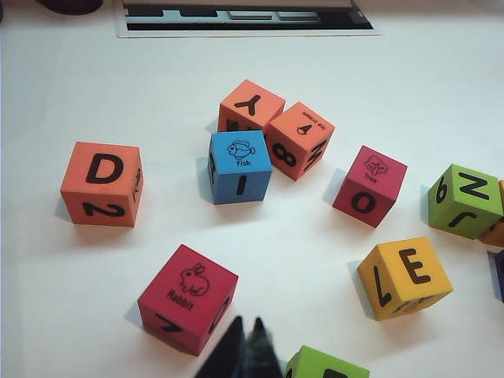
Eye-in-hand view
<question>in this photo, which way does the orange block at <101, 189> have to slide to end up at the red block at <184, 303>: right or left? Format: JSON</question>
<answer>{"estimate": "right"}</answer>
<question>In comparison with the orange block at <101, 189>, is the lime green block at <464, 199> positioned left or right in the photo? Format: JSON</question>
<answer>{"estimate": "right"}</answer>
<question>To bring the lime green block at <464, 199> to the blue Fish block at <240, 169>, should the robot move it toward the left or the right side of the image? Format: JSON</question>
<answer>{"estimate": "left"}</answer>
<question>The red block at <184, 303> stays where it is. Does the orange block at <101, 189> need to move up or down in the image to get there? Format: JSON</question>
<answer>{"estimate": "down"}</answer>
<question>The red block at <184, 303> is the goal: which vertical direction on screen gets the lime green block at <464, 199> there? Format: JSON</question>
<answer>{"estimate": "down"}</answer>
